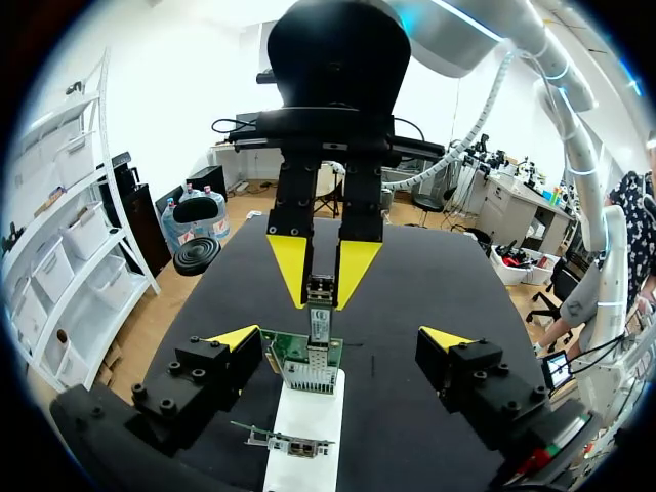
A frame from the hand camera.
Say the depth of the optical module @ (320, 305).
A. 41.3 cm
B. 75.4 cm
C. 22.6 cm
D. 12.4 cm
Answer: D
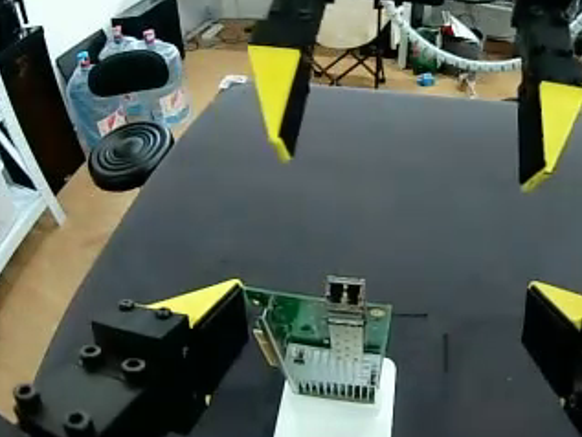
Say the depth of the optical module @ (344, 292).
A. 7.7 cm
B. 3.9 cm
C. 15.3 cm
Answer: C
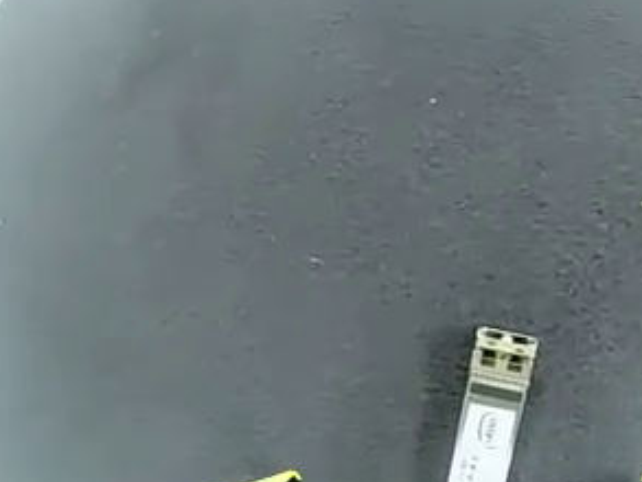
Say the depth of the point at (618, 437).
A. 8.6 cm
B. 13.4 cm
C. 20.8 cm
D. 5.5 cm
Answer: A
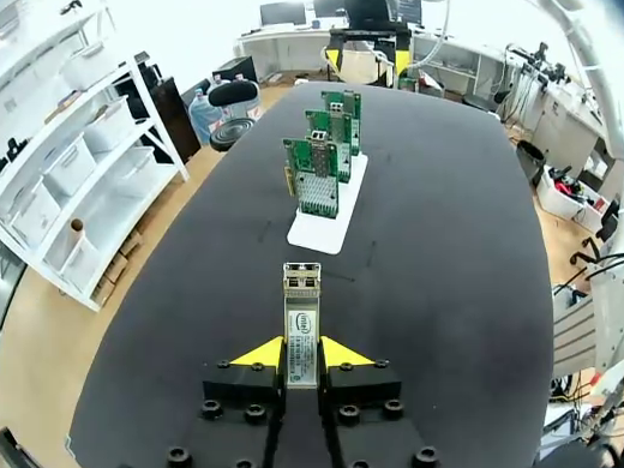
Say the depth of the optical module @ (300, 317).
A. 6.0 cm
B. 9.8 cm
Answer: B
